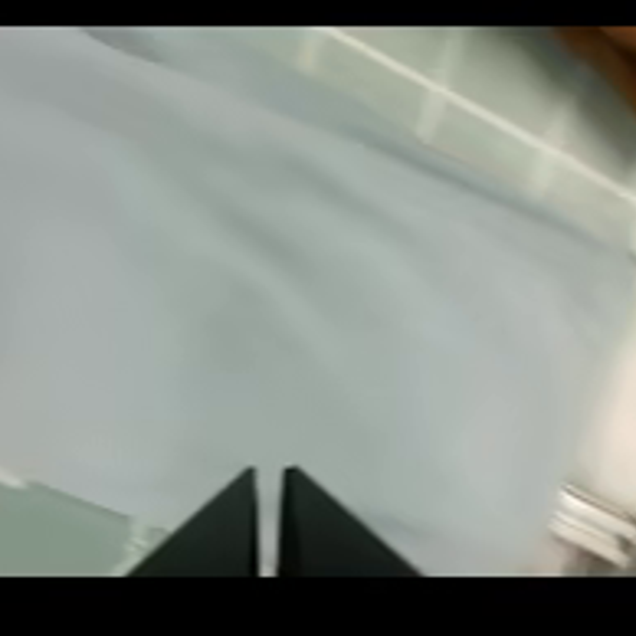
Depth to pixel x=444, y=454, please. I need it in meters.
Approximately 0.391m.

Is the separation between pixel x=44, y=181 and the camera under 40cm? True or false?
True.

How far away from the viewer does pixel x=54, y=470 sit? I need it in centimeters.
Approximately 36.8cm.

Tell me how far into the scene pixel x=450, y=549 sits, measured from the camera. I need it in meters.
Approximately 0.405m.

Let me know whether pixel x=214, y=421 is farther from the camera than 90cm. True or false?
False.

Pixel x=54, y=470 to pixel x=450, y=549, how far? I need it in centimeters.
Approximately 21.2cm.

